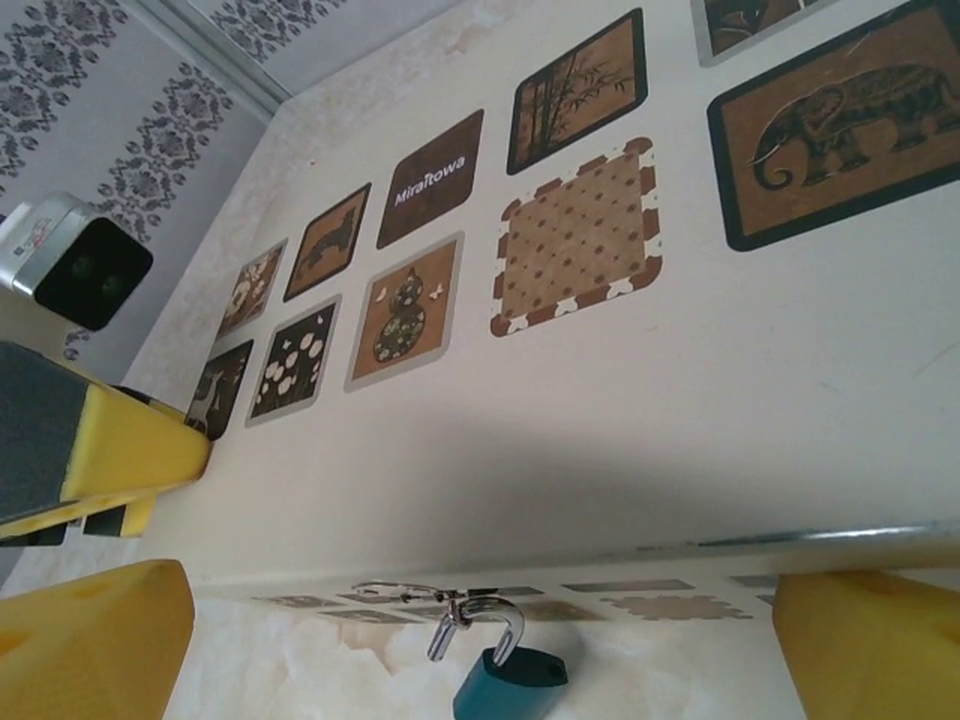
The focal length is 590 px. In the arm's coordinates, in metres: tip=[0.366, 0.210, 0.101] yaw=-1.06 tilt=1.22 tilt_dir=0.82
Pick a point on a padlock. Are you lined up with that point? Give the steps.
Padlock: pixel (510, 687)
Spot straight below the gripper: (706, 670)
Gap right in the picture ~ -0.043 m
Gap up in the picture ~ -0.002 m
Picture right, in the arm's axes = (cos(yaw), sin(yaw)) = (cos(-1.06), sin(-1.06)) = (0.489, -0.872)
Picture up, in the arm's axes = (-sin(yaw), cos(yaw)) = (0.872, 0.489)
Move = gap right * picture right + gap up * picture up = -0.043 * (0.489, -0.872) + (-0.002) * (0.872, 0.489) = (-0.023, 0.037) m
Target = tip + move = (0.366, 0.210) + (-0.023, 0.037) = (0.343, 0.247) m
Distance to move = sqrt((-0.023)**2 + 0.037**2) = 0.044 m
Lined up (within 0.02 m)? 0.044 >= 0.02, so no
